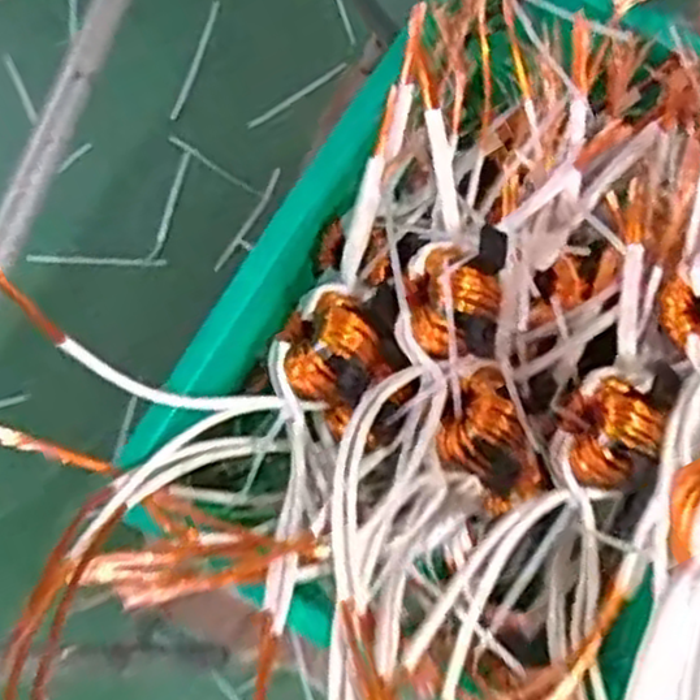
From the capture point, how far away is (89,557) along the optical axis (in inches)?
24.12

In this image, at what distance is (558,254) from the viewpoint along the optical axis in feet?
2.41

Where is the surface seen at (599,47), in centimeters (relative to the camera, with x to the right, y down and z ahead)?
(19.8, -24.0, 72.4)

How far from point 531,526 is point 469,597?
0.241 ft

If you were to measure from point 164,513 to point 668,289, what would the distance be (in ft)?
1.38

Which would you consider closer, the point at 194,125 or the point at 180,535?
the point at 180,535

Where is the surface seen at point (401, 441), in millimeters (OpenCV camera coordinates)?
(40, 70, 735)

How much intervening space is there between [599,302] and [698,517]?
35.5cm

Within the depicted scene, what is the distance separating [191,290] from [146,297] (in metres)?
0.05

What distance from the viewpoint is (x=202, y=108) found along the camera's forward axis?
1.14m

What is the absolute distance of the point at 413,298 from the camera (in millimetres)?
738

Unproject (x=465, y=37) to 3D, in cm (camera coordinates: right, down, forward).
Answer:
(9.5, -25.8, 75.6)

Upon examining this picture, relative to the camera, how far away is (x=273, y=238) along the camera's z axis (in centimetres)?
71.1

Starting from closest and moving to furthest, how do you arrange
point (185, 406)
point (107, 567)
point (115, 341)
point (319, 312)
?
1. point (107, 567)
2. point (185, 406)
3. point (319, 312)
4. point (115, 341)

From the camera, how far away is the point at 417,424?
28.72 inches

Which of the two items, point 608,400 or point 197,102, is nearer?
point 608,400

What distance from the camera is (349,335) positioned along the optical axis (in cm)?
72.9

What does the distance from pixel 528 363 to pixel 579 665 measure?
0.750ft

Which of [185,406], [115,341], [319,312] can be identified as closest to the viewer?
[185,406]

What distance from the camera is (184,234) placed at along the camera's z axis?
1088 mm

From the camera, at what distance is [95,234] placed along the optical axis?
3.560ft

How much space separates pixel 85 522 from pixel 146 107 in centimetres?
64.9

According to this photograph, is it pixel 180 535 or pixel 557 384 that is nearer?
pixel 180 535
